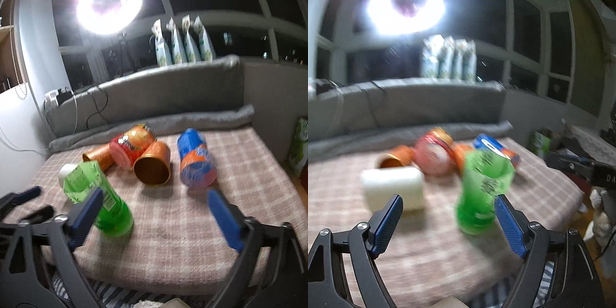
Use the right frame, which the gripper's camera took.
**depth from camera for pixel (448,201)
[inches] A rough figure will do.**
I'd say 10 inches.

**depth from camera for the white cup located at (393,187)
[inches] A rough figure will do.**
I'd say 8 inches.

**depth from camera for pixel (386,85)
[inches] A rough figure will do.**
I'd say 14 inches.

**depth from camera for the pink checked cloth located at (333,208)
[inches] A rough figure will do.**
I'd say 7 inches.

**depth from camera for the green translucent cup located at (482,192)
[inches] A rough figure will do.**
I'd say 6 inches.

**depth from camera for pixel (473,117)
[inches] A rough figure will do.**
I'd say 22 inches.

